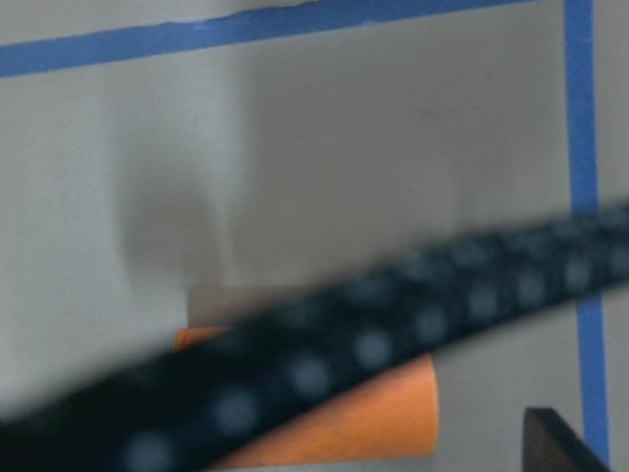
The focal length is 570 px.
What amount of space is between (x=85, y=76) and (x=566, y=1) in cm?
16.3

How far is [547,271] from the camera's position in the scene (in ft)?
0.676

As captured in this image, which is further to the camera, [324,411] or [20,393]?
[20,393]

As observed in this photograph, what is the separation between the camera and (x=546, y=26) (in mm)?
191

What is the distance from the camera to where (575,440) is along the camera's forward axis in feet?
0.419

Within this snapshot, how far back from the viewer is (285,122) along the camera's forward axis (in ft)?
0.633

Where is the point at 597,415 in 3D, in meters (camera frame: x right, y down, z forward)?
(0.111, 0.070, 0.226)

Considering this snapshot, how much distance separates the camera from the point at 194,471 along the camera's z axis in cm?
14.8

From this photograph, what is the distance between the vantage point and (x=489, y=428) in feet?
0.736

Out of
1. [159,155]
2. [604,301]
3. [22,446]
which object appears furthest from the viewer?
[604,301]

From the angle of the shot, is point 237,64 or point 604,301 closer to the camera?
point 237,64

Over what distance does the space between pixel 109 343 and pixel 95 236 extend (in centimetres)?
4.0

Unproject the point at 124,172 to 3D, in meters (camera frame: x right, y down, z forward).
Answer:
(-0.065, -0.022, 0.193)

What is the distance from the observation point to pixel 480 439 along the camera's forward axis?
225 mm

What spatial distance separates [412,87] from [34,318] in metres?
0.157

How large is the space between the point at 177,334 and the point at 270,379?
6.2 cm

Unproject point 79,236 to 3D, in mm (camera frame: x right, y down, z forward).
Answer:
(-83, 0, 198)

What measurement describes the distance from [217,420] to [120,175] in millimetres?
92

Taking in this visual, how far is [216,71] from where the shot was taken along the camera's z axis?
0.616 ft

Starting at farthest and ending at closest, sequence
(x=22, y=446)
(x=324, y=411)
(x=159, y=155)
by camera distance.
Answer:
(x=159, y=155) → (x=324, y=411) → (x=22, y=446)

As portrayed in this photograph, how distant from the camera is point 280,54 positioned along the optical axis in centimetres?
18.8

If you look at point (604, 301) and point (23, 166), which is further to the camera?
point (604, 301)

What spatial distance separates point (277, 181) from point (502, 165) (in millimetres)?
80
